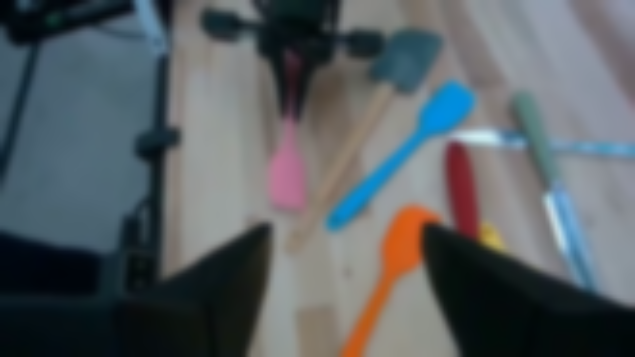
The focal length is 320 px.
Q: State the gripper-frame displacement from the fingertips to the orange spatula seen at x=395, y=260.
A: right: 6.1 cm, then down: 11.8 cm, then forward: 15.5 cm
